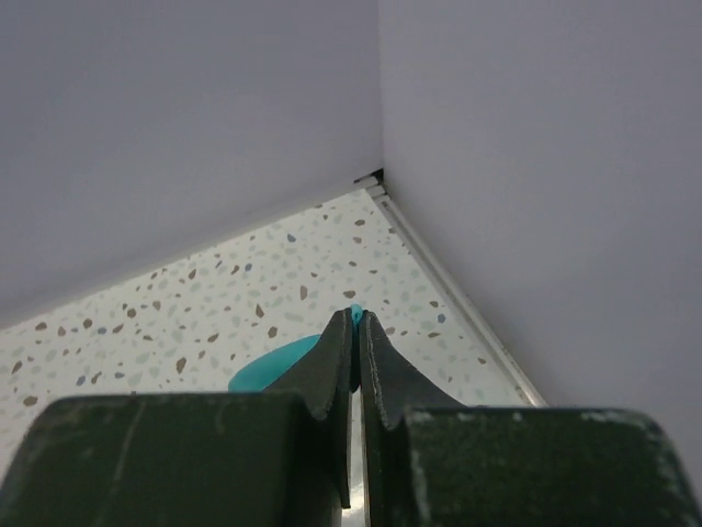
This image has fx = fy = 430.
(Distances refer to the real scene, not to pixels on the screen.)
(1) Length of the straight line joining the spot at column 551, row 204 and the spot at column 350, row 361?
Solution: 40.1 cm
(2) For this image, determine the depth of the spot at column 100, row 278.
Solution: 72.6 cm
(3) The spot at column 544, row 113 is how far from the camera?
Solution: 39.6 cm
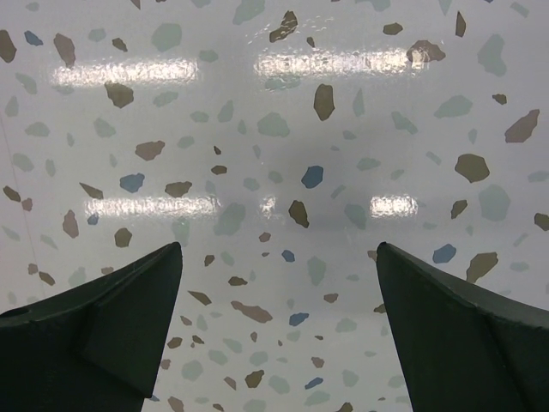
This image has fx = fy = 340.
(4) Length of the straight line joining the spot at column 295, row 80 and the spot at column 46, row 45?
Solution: 15.6 cm
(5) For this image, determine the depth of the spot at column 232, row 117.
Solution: 20.8 cm
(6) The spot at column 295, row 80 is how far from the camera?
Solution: 19.8 cm
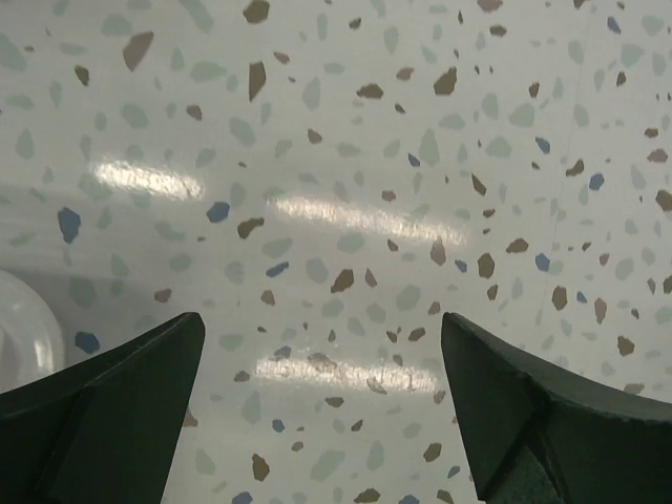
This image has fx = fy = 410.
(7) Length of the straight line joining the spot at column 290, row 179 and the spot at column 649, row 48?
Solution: 31.7 cm
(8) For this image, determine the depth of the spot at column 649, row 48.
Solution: 33.4 cm
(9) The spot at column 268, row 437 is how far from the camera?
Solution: 27.7 cm
